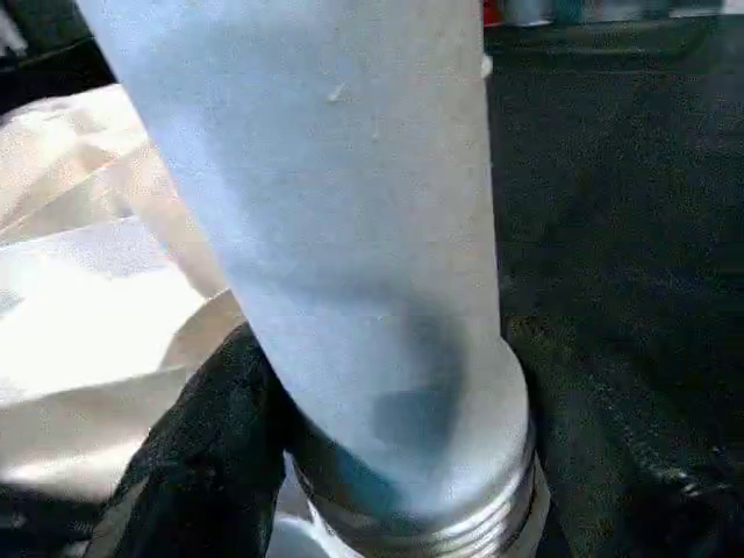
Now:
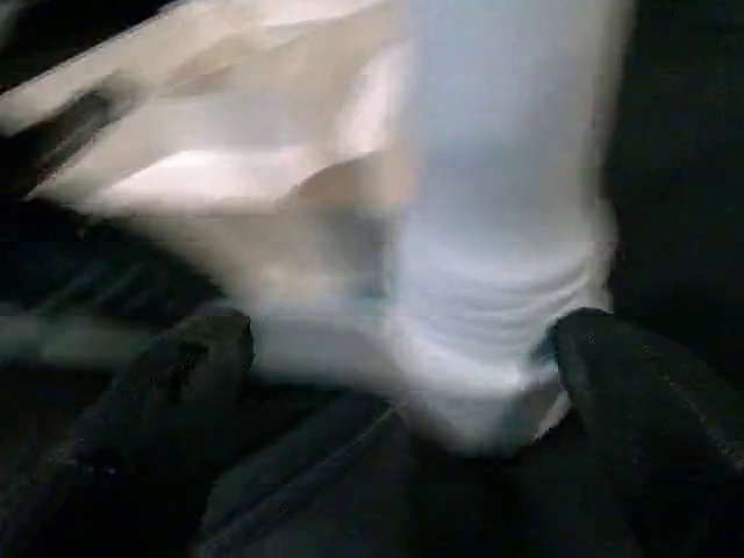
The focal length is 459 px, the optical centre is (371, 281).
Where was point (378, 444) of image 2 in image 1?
out of view
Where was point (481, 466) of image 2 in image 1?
out of view
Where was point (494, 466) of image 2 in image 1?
out of view
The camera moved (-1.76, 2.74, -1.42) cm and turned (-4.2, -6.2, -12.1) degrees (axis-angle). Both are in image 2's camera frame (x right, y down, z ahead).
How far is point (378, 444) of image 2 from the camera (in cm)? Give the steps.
Same point in image 1: out of view, so can't triangulate
Depth by eye ≈ 13.6 cm
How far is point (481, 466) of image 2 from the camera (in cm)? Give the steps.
Same point in image 1: out of view, so can't triangulate
Depth by eye ≈ 13.5 cm
